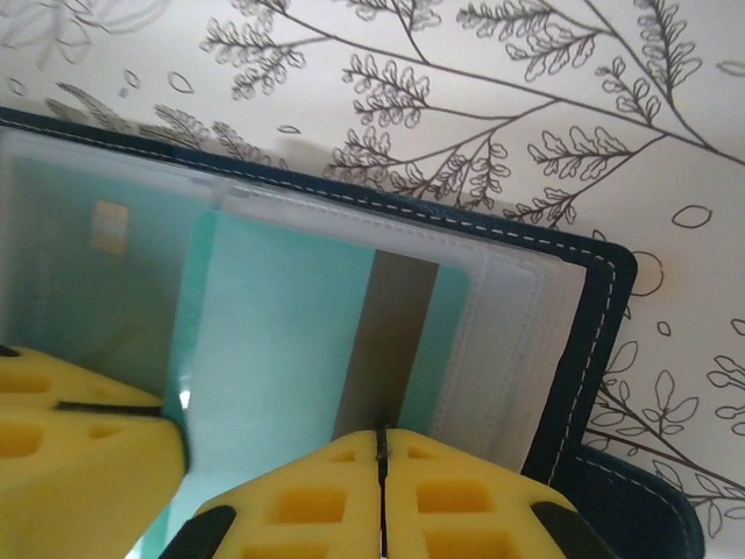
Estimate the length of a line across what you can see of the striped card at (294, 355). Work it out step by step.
Actual size ≈ 5.5 cm
Edge pixels: (175, 327), (438, 390)
Apparent size = √((438 - 175)² + (390 - 327)²) = 270 px
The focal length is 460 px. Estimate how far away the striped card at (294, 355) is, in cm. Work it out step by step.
Depth = focal length × actual size / apparent size = 460 × 5.5 / 270 = 9.4 cm
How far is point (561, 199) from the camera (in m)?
0.09
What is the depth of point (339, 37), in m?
0.10
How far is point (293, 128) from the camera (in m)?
0.10
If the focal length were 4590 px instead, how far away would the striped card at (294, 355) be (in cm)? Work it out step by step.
Depth = focal length × actual size / apparent size = 4590 × 5.5 / 270 = 93.5 cm
